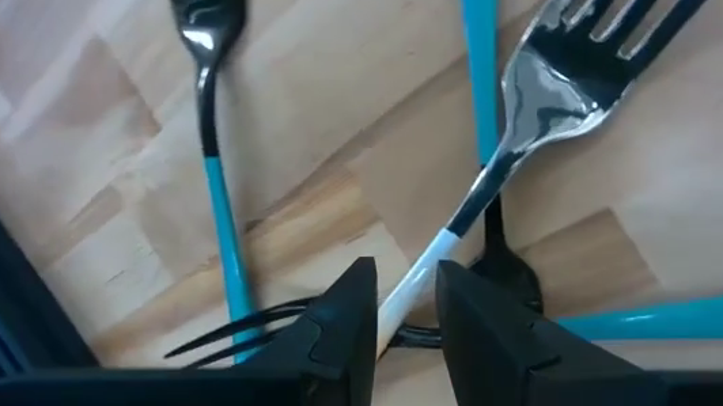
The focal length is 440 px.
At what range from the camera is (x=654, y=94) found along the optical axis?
0.318 ft

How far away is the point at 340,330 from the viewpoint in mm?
69

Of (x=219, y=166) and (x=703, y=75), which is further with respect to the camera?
(x=219, y=166)

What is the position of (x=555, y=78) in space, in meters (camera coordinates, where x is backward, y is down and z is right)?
(-0.101, -0.029, 0.045)

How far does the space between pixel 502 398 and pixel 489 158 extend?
6.0cm

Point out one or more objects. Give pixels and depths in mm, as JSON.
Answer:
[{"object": "fork", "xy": [526, 129], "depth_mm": 104}]

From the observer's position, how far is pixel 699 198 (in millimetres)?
99

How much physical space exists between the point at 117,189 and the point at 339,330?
0.433ft

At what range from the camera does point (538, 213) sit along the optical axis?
113mm

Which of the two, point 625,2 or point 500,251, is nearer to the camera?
point 625,2

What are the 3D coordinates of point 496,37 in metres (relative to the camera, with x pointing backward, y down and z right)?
(-0.105, -0.040, 0.033)

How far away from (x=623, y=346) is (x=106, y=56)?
0.597 feet

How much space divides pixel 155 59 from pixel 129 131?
2.9 centimetres

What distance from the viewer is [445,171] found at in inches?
4.66

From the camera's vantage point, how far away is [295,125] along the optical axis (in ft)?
0.429

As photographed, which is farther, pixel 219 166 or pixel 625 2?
pixel 219 166

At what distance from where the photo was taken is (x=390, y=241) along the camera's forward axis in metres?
0.129

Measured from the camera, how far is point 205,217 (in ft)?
0.500
